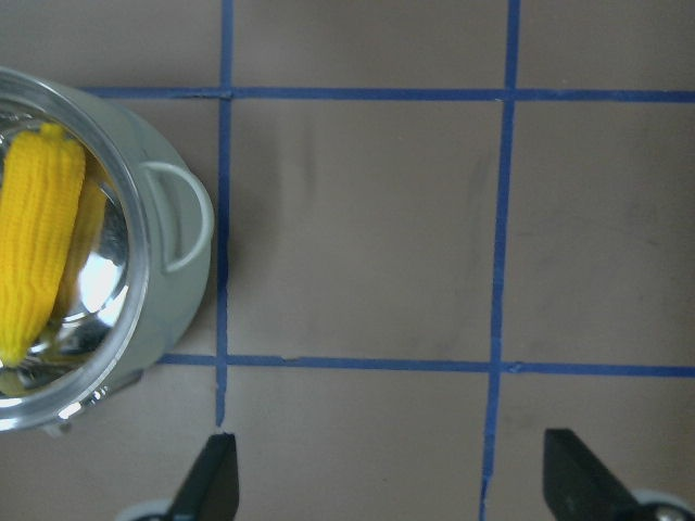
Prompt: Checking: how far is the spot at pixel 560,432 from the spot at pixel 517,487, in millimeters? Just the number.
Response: 361

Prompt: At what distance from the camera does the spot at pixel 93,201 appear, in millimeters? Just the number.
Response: 387

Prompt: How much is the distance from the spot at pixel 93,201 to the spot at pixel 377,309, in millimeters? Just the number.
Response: 244

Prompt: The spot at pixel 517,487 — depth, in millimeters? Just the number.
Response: 452

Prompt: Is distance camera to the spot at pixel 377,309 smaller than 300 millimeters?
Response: no

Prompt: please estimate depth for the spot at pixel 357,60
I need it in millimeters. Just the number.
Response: 424

